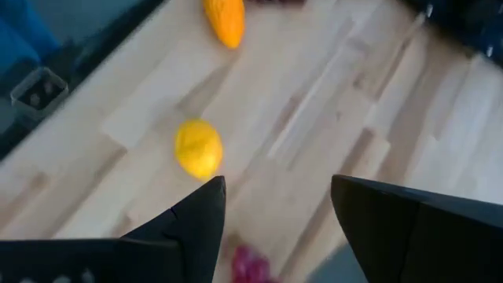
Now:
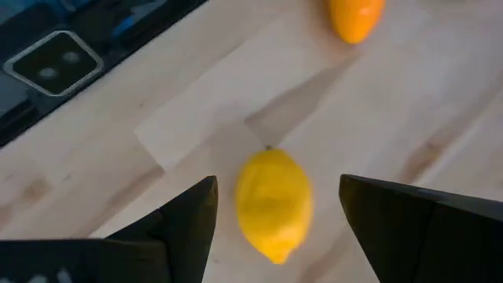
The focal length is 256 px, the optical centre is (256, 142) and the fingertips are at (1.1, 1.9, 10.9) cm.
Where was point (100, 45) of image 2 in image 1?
[64, 76]
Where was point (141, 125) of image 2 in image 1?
[104, 124]
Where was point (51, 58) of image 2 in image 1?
[36, 87]
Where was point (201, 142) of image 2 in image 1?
[149, 126]
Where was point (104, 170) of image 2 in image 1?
[85, 158]
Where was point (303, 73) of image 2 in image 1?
[206, 72]
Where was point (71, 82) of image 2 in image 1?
[47, 103]
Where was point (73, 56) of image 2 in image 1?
[49, 85]
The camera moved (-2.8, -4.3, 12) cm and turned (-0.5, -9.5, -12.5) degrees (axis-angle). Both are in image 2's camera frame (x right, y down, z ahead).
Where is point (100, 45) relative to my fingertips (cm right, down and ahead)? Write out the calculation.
In image 1: (64, 76)
Lens distortion: small
Without the rotation = (64, 76) rotated by (0.5, 9.5, 12.5) degrees = (139, 48)
Parallax in x = 139 - 100 = 39 px
Pixels from centre = 139 - 256 = -117 px
Depth = (focal length * move right - pixels from centre * move ahead) / parallax = (256 * (-2.8) - (-117) * 12) / 39 = (-716.8 - (-1404)) / 39 = 687.2 / 39 = 17.6 cm
Right of the camera ~ -11.0 cm
Down from the camera ~ -6.7 cm
From the fingertips = (right, down, depth) - fingertips = (-11.0, -6.7, 17.6) - (1.1, 1.9, 10.9) = (-12.1, -8.6, 6.7) cm
Between the fingers? no
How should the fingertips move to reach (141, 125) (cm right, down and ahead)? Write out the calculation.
In image 1: (104, 124)
Lens distortion: small, but the shift is too small to rely on once the turn is undone
Depth ~ 19.5 cm
Right of the camera = (x - centre x) * depth / focal length = (141 - 256) * 19.5 / 256 = -8.8 cm
Down from the camera = (y - centre y) * depth / focal length = (125 - 142) * 19.5 / 256 = -1.3 cm
From the fingertips = (right, down, depth) - fingertips = (-8.8, -1.3, 19.5) - (1.1, 1.9, 10.9) = (-9.9, -3.2, 8.6) cm
Between the fingers? no
